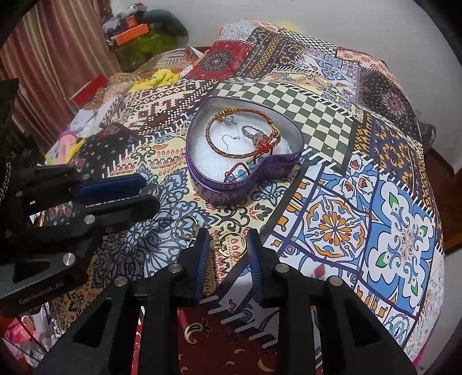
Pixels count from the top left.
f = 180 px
### Is a gripper opening of 150 millimetres too small to fit around the purple-rimmed tin at (x=275, y=167)? (yes/no)
no

### Considering only the image's vertical axis, to reach the yellow cloth at (x=162, y=77), which way does the purple-rimmed tin at (x=275, y=167) need to move?
up

### Quick one: in the image, is the purple-rimmed tin at (x=275, y=167) right of the yellow cloth at (x=162, y=77) or left of it?
right

### hey, quick one: if someone slid the purple-rimmed tin at (x=275, y=167) over to the yellow cloth at (x=162, y=77), would it be getting closer to the camera or farther from it?
farther

